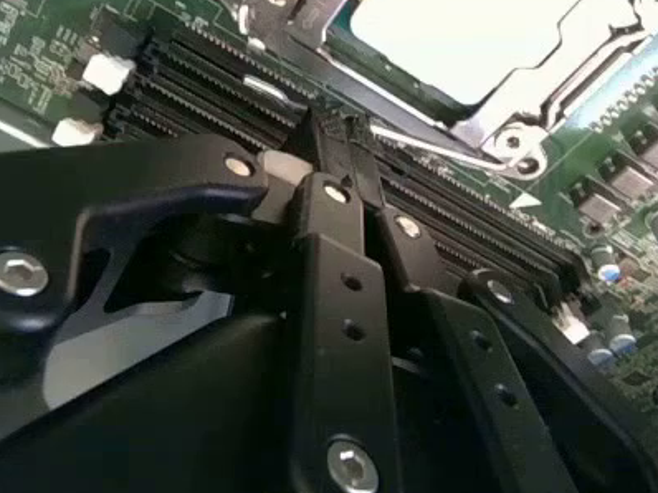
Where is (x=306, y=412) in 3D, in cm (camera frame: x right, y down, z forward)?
(-0.2, 1.7, 6.8)

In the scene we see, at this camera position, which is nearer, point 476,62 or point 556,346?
point 556,346

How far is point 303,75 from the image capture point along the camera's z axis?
16.0cm

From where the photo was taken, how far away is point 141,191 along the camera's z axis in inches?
3.60

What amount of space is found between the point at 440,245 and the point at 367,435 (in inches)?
5.16

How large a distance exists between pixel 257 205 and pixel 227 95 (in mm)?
61

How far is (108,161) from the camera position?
0.305 feet

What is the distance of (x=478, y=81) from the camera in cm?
15.4

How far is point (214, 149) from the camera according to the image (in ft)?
0.362

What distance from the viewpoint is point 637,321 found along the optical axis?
0.220 metres

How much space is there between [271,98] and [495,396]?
0.336 ft

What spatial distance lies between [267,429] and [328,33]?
10.5cm

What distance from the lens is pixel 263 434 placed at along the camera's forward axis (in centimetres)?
7.2

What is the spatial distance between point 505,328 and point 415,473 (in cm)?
4.2

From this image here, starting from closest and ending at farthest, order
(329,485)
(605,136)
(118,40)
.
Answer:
(329,485)
(118,40)
(605,136)

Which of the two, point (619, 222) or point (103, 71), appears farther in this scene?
point (619, 222)

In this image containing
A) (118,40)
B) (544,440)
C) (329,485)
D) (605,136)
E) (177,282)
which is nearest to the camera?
(329,485)

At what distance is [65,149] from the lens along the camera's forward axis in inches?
3.53

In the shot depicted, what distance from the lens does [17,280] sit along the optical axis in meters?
0.068

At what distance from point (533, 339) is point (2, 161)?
85mm

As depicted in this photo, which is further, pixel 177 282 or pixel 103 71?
pixel 103 71

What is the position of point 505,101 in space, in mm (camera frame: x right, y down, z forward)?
(42, -35, 158)

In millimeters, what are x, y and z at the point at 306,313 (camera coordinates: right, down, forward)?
(-3, 8, 83)
